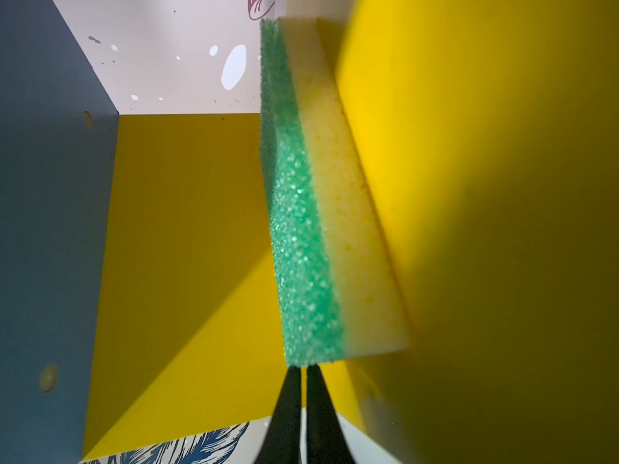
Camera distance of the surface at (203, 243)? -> 16.8 centimetres
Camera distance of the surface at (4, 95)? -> 9.7 centimetres
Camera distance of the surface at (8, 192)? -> 9.6 centimetres
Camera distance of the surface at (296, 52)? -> 8.2 centimetres
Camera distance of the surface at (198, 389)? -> 14.0 centimetres
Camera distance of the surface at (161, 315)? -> 14.9 centimetres
